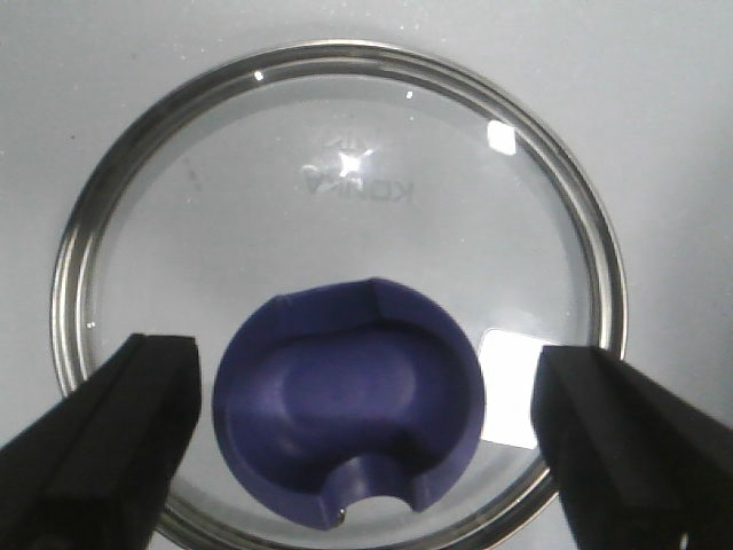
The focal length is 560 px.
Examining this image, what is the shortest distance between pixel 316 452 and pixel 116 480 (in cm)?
6.9

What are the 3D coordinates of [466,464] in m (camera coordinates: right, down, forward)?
(0.023, 0.050, 0.131)

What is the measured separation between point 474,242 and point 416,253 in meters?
0.019

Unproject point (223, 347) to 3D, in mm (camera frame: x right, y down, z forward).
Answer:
(-47, 32, 185)

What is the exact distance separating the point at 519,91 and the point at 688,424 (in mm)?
121

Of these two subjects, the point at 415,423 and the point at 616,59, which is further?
the point at 616,59

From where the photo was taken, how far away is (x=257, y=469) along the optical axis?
12.8 cm

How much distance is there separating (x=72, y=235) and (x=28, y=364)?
4.8 centimetres

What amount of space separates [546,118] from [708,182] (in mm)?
56

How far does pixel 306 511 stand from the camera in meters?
0.130

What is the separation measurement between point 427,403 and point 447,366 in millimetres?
12

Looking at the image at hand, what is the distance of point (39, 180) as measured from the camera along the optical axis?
0.174m

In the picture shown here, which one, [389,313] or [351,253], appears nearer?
[389,313]

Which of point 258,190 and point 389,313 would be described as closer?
point 389,313

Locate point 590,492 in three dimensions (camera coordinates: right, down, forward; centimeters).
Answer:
(3.2, 3.5, 8.2)

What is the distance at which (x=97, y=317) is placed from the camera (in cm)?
18.1

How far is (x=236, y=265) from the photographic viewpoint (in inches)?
7.09

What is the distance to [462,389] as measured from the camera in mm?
131

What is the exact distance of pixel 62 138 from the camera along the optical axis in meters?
0.172

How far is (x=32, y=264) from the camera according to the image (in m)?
0.178

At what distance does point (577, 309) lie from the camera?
7.33 inches
